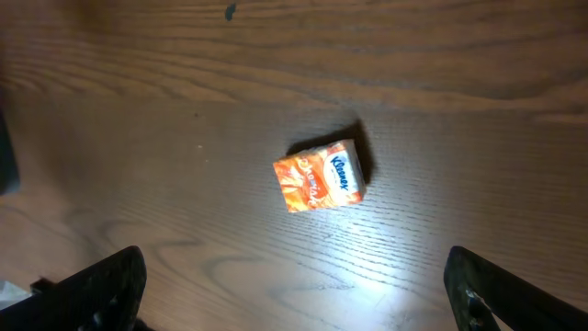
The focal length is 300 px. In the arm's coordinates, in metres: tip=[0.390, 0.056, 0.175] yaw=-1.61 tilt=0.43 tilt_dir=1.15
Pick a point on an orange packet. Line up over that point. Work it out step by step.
Orange packet: pixel (317, 173)
Spot straight below the gripper: (375, 151)
Gap right in the image ≈ -0.042 m
Gap up in the image ≈ -0.017 m
Image right, in the arm's axes = (cos(yaw), sin(yaw)) = (cos(-1.61), sin(-1.61)) = (-0.039, -0.999)
Image up, in the arm's axes = (-sin(yaw), cos(yaw)) = (0.999, -0.039)
Move = gap right × image right + gap up × image up = -0.042 × (-0.039, -0.999) + (-0.017) × (0.999, -0.039) = (-0.015, 0.043) m
Goal = tip + move = (0.390, 0.056) + (-0.015, 0.043) = (0.375, 0.099) m
Length of the move = √((-0.015)² + 0.043²) = 0.046 m
Already lined up (within 0.02 m)? 0.046 ≥ 0.02, so no
